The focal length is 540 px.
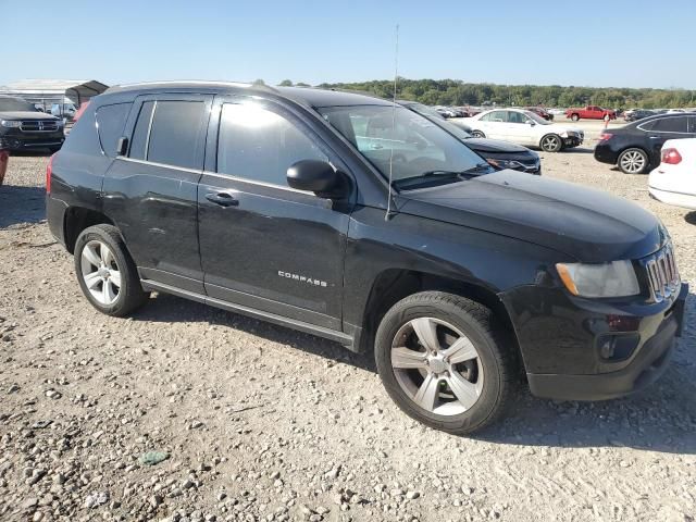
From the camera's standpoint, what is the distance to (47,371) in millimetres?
3609

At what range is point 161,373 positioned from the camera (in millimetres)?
3615

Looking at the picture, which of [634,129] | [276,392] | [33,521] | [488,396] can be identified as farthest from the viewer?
[634,129]

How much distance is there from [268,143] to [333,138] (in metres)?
0.48

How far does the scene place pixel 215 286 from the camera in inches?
146

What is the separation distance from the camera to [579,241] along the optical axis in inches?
105

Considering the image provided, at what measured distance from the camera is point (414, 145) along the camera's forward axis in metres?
3.76

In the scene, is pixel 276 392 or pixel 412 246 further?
pixel 276 392

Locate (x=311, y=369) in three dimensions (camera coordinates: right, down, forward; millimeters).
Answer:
(-245, 727, 3656)

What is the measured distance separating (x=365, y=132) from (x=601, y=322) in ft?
6.01

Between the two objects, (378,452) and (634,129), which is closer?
(378,452)

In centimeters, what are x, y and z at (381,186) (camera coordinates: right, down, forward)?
(19, -42, 305)

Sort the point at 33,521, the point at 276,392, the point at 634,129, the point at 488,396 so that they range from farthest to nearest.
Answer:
the point at 634,129 → the point at 276,392 → the point at 488,396 → the point at 33,521

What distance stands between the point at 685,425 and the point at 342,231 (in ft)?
7.19

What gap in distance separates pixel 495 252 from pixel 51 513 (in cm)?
234

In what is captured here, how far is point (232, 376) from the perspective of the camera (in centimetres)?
357

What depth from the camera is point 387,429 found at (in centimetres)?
304

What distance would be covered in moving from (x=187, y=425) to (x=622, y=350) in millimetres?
2310

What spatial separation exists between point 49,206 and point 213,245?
79.0 inches

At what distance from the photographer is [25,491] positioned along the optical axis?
251 cm

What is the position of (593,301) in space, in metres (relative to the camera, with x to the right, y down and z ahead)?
(1.16, 0.19, 2.57)

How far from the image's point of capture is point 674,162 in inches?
287

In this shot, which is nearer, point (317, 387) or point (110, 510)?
point (110, 510)
